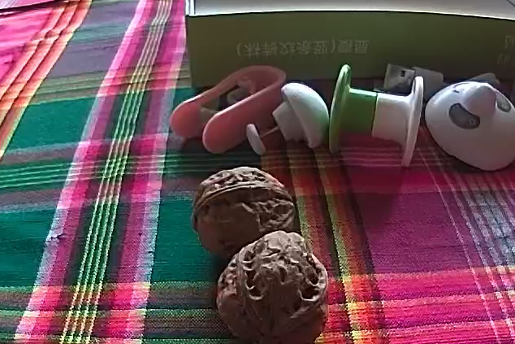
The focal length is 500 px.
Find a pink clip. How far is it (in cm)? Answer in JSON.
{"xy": [217, 115], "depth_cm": 17.9}
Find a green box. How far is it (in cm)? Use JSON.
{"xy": [335, 19], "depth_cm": 20.1}
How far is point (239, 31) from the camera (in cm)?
20.1
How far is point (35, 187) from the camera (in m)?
0.178
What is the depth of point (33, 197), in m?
0.174
